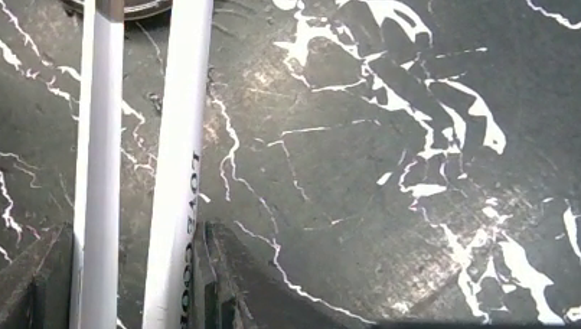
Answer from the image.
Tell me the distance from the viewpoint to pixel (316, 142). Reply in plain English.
The camera is 25.8 centimetres from pixel (316, 142).

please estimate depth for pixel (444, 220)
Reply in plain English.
It's about 25.8 centimetres away.

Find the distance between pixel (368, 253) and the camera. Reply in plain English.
25.6 centimetres.

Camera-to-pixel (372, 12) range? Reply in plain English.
About 26.2 centimetres.

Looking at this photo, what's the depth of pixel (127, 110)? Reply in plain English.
About 25.5 centimetres.

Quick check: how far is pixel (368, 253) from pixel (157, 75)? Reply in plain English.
Roughly 11.1 centimetres in a straight line.

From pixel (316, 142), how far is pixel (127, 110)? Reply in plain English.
It's about 7.9 centimetres.

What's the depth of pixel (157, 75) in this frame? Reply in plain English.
Depth: 25.7 centimetres.

